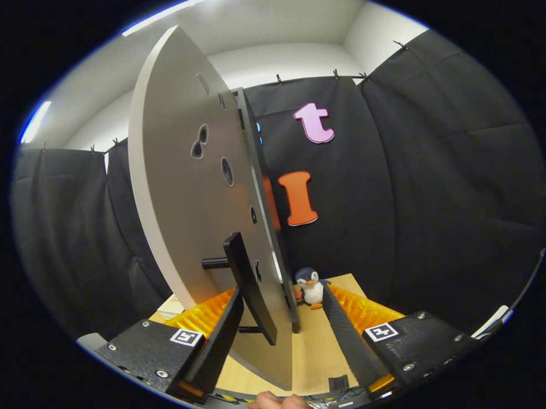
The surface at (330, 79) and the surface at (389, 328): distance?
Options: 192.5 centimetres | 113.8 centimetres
113.8 centimetres
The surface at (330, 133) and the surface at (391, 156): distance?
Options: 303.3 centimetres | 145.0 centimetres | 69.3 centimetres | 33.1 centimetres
33.1 centimetres
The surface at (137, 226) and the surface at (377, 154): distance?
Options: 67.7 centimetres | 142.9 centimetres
142.9 centimetres
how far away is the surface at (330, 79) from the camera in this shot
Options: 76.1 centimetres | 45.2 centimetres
76.1 centimetres
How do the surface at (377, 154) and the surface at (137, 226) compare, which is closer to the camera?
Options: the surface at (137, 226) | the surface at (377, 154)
the surface at (377, 154)
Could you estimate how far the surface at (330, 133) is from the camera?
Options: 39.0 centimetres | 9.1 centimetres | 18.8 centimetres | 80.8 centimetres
80.8 centimetres
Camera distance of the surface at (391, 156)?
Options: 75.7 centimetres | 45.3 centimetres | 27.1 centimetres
75.7 centimetres
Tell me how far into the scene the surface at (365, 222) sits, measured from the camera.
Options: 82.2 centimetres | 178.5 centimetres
82.2 centimetres
